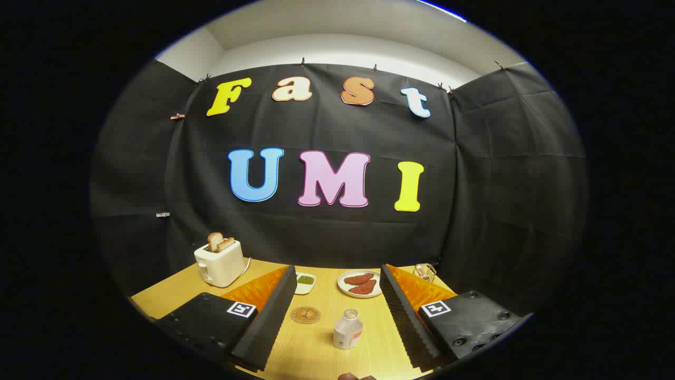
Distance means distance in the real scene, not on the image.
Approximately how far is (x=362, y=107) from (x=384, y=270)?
37.57 inches

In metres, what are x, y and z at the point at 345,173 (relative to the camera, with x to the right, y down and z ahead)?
(0.015, -0.131, 0.832)

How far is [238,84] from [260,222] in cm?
103.8

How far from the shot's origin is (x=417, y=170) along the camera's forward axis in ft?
2.873

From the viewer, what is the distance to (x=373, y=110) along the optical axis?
2.773 feet

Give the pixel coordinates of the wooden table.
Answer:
(321, 353)

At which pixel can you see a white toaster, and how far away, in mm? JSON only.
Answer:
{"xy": [219, 261], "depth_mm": 434}

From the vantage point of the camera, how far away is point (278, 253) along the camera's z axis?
80.8 centimetres

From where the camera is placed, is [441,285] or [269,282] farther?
[441,285]

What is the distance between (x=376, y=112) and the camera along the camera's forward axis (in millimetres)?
847

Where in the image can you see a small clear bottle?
(348, 330)

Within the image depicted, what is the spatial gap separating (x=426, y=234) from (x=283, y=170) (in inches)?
34.36

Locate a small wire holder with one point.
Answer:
[424,272]

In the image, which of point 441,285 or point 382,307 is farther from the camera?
point 441,285

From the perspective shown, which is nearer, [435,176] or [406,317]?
[406,317]

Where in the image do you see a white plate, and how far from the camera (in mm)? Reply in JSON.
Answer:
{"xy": [360, 284], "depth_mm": 589}

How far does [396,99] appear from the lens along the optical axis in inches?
33.84

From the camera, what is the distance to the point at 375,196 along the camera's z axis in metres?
0.851

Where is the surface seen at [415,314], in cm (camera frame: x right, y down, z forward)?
(3.9, 7.2, 6.6)

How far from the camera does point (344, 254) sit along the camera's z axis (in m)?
0.842

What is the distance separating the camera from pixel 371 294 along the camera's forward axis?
1.672 feet

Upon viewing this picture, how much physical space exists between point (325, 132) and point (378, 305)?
0.891 meters

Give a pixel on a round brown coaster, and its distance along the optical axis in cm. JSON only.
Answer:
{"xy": [305, 315], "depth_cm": 37.9}
